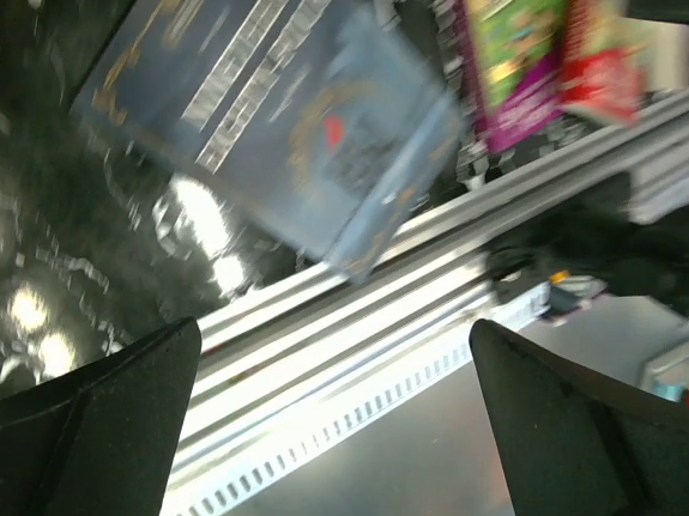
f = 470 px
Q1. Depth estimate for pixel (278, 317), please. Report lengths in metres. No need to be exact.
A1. 0.34 metres.

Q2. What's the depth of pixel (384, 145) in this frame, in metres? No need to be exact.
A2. 0.32 metres.

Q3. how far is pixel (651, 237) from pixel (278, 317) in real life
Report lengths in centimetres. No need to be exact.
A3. 29 centimetres.

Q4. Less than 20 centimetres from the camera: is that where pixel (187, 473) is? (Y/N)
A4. N.

